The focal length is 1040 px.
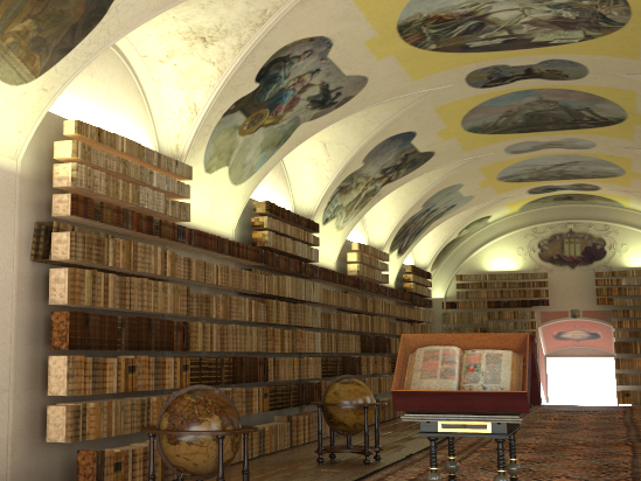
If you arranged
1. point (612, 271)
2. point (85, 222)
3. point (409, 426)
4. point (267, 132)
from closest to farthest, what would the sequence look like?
point (85, 222), point (267, 132), point (409, 426), point (612, 271)

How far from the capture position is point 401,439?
73.7 feet

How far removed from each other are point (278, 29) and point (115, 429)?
21.3 ft

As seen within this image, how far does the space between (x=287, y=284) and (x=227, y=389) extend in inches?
149

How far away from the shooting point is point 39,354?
43.4 feet

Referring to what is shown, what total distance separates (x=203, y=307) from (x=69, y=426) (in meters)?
4.72

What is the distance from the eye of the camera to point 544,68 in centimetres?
2125

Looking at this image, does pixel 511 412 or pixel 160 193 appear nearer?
pixel 511 412

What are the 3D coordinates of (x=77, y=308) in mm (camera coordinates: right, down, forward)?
(-3383, 957, 14268)

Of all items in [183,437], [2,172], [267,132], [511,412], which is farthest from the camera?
[267,132]

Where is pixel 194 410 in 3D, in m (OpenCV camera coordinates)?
(-1.33, 1.79, 10.96)

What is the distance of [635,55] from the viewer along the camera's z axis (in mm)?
19515

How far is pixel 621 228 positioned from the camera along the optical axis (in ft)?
131

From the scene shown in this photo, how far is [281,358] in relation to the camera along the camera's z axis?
21.1 meters

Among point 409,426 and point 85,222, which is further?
point 409,426

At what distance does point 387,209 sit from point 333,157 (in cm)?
801

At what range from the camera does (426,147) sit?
2640 centimetres

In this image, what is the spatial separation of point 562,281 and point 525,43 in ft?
72.0

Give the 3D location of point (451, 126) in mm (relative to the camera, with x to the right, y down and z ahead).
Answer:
(3140, -2755, 25251)

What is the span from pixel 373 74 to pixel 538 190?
61.2 feet

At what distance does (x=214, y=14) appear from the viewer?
1531cm

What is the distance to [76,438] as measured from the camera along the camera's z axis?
12.8 m

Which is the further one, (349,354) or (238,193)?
(349,354)
